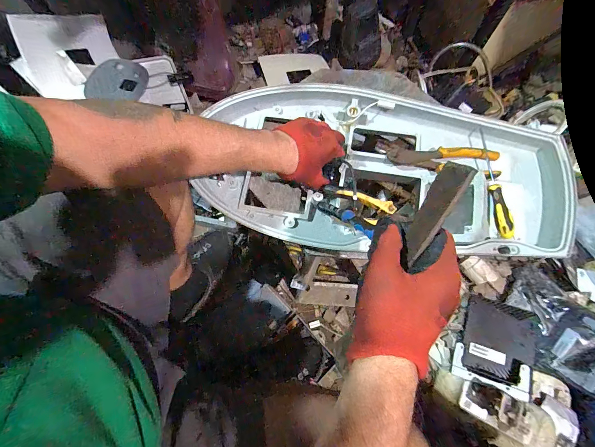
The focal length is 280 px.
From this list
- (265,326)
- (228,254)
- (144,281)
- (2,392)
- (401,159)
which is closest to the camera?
(2,392)

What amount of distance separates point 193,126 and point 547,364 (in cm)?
90.4

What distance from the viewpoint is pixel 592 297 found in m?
0.75

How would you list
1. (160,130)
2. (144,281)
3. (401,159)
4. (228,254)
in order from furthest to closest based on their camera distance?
(228,254), (401,159), (144,281), (160,130)

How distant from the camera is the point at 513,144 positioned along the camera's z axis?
1.565ft

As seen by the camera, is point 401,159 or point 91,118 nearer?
point 91,118

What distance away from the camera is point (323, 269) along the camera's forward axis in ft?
2.64

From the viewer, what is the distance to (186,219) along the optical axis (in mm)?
484

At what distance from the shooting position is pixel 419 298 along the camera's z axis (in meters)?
0.22

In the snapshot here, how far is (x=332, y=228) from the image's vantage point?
0.47m

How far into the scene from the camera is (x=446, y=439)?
66.5 centimetres

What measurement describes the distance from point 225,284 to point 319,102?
20.20 inches

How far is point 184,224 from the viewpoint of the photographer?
484 mm

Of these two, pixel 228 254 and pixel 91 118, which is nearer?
pixel 91 118

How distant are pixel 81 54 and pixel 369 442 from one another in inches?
42.80

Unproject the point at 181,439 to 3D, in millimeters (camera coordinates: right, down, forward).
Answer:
(-122, 228, 300)

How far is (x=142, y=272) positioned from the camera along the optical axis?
0.41 metres

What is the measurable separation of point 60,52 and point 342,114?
0.81 meters

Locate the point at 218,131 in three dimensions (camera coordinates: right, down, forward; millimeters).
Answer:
(-96, -110, 342)

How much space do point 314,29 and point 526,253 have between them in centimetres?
107.7

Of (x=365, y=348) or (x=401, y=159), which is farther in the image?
(x=401, y=159)

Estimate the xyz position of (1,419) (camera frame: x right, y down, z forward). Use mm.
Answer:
(-202, 134, 194)

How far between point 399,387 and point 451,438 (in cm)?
66.1
